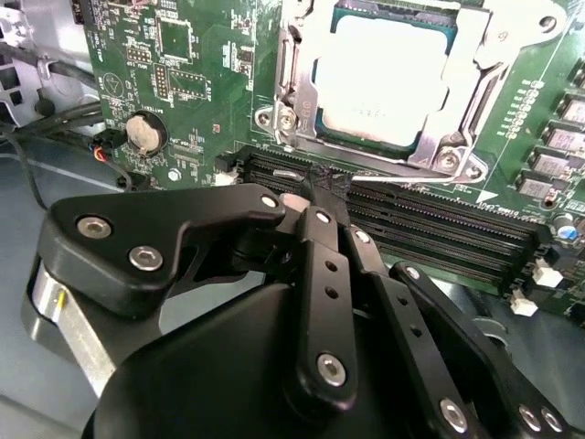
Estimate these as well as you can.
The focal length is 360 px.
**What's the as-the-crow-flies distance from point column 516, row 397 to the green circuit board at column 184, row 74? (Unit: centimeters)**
17.1 cm

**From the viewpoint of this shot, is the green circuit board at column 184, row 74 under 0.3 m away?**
yes

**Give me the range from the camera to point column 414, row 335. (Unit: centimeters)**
8.1 cm

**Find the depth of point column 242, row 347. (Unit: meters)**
0.068 m

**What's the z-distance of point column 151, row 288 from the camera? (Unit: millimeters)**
67 mm

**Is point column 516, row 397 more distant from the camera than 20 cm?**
no

